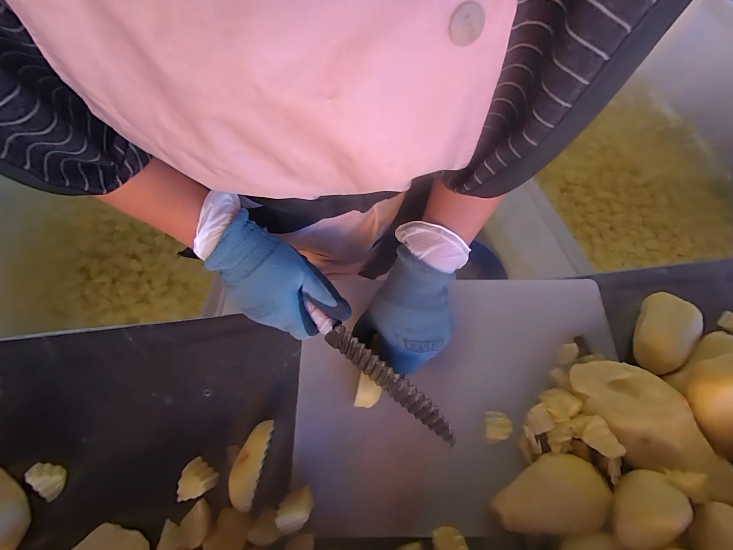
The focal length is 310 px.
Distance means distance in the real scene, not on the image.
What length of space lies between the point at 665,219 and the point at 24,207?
5.519ft

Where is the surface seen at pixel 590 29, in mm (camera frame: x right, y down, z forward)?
(96, -106, 135)

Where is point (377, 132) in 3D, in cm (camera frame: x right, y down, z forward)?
(0.6, -7.6, 16.7)

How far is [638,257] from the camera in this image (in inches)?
31.57

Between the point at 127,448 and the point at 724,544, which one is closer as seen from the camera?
the point at 724,544

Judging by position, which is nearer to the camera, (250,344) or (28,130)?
(28,130)

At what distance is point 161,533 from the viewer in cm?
29.0

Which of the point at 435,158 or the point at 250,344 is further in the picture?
the point at 250,344

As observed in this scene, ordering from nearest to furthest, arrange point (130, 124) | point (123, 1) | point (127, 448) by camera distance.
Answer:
point (123, 1) < point (130, 124) < point (127, 448)

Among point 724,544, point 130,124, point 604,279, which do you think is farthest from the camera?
point 604,279

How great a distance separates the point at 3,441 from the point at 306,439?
1.027ft

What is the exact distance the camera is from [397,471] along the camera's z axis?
12.02 inches

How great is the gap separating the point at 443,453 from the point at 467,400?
6.1 cm

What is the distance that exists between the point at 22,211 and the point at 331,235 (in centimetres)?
94.8

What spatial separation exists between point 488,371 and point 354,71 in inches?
12.54

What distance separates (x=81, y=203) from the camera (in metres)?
0.817

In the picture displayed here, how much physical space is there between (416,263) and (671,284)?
0.339 m

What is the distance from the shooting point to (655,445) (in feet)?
0.908

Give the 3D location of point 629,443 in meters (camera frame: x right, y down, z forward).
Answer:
(0.243, 0.155, 0.290)

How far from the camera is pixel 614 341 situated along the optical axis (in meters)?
0.355

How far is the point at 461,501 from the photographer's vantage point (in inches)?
11.33

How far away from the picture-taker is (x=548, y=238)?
2.061 feet

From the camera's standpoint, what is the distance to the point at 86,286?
0.747m
